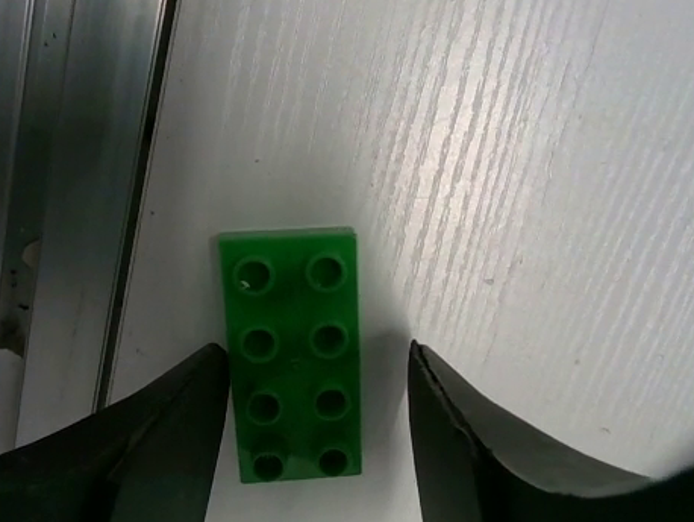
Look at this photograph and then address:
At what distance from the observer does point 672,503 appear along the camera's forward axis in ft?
0.120

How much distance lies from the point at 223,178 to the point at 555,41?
0.271ft

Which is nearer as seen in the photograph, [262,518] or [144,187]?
[144,187]

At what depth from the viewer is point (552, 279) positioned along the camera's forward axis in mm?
152

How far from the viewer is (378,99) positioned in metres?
0.138

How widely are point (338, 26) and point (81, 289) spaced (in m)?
0.086

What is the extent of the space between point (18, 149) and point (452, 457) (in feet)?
0.376

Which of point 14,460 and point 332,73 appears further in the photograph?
point 332,73

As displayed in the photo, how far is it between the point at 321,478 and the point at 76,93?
0.114 meters

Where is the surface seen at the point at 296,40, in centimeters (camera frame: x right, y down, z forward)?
(-1.1, -4.9, 13.3)

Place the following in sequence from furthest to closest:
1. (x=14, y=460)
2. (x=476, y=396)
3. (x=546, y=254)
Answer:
(x=546, y=254) > (x=476, y=396) > (x=14, y=460)

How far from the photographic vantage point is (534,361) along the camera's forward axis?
15.7 centimetres

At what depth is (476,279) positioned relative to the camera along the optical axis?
150 mm

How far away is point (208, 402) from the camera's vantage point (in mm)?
125

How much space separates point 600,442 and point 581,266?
53 millimetres

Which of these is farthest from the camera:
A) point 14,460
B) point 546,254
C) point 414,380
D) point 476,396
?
point 546,254

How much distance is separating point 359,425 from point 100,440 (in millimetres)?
74

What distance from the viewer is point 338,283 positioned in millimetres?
134

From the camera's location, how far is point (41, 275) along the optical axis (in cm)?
14.1

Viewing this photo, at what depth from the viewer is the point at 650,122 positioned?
14.5cm

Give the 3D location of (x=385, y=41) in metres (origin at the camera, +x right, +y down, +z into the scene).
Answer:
(0.009, -0.049, 0.135)

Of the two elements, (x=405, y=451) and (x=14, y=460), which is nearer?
(x=14, y=460)

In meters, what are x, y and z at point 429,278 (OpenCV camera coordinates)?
(0.021, 0.004, 0.149)
